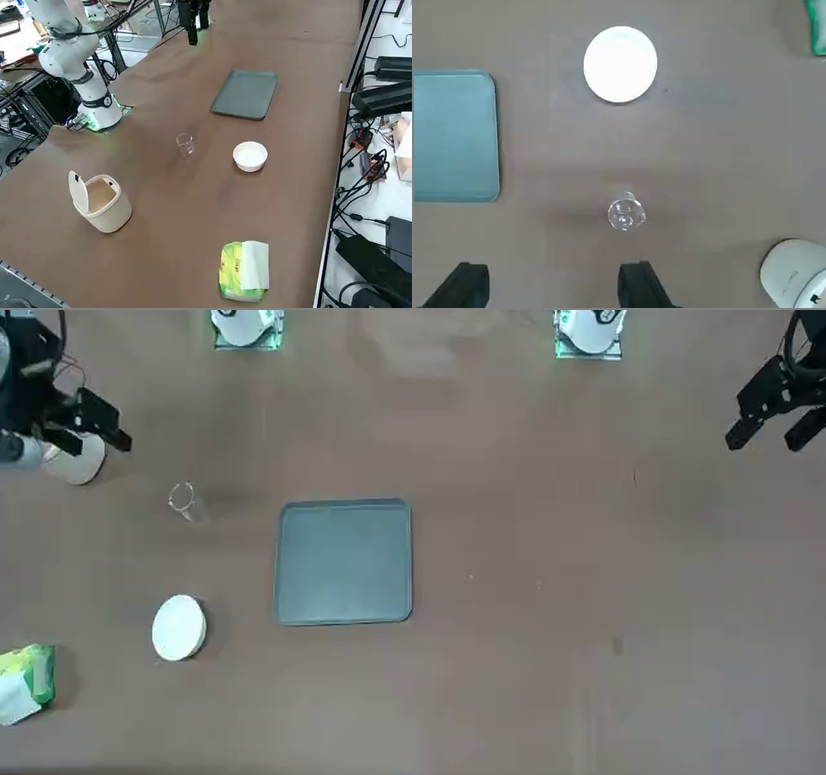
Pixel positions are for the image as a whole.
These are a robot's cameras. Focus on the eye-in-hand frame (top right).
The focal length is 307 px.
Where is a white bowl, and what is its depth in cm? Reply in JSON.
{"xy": [621, 64], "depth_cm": 50.7}
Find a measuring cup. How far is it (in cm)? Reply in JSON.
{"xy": [625, 215], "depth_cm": 59.1}
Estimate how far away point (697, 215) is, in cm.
58.0
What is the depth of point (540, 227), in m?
0.607
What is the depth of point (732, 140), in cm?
54.9
